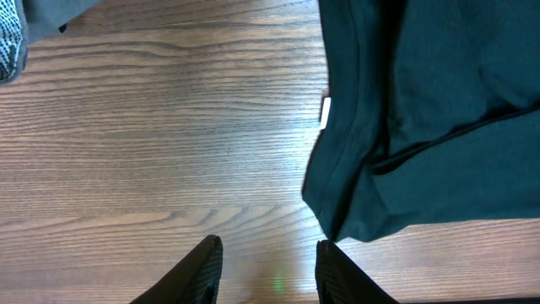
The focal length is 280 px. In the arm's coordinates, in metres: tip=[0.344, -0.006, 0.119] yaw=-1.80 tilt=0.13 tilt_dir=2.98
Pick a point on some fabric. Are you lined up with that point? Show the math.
Fabric: at (426, 155)
Where the gripper would land: (268, 102)
Gap right in the picture ≈ 0.128 m
Gap up in the picture ≈ -0.043 m
Picture right, in the arm's axes = (cos(yaw), sin(yaw)) = (cos(-1.80), sin(-1.80)) = (-0.227, -0.974)
Picture up, in the arm's axes = (-sin(yaw), cos(yaw)) = (0.974, -0.227)
Move = gap right × picture right + gap up × picture up = 0.128 × (-0.227, -0.974) + (-0.043) × (0.974, -0.227) = (-0.071, -0.115) m
New position = tip + move = (0.344, -0.006) + (-0.071, -0.115) = (0.273, -0.121) m
Distance to move = √((-0.071)² + (-0.115)²) = 0.135 m
Lined up (within 0.02 m)? 0.135 ≥ 0.02, so no
